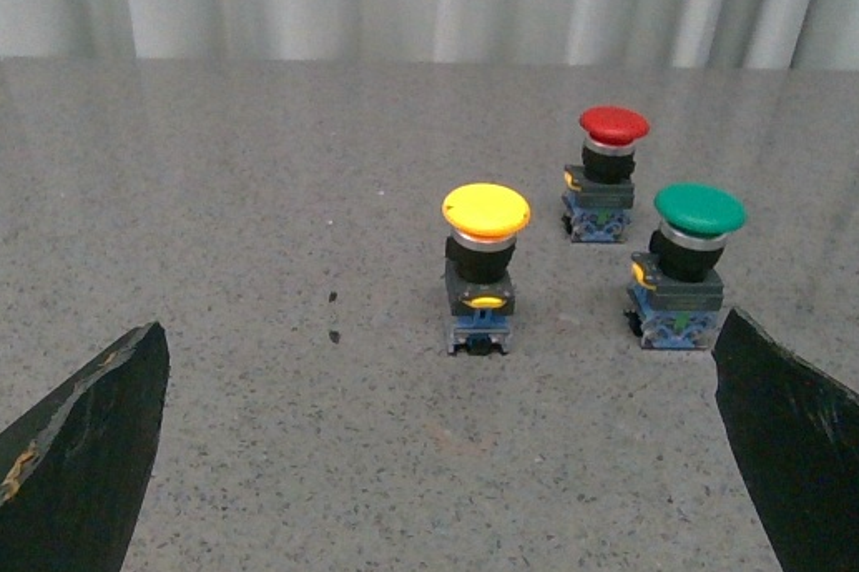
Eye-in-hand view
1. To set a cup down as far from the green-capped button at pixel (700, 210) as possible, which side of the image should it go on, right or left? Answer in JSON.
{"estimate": "left"}
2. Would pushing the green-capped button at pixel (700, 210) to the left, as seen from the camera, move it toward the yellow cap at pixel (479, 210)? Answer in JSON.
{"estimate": "yes"}
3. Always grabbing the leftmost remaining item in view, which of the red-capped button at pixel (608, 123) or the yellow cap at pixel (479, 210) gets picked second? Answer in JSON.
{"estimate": "the red-capped button"}
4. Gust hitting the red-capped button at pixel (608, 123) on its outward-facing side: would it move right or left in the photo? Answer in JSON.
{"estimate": "left"}
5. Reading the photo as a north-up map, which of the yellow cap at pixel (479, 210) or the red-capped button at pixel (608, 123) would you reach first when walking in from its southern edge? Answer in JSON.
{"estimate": "the yellow cap"}
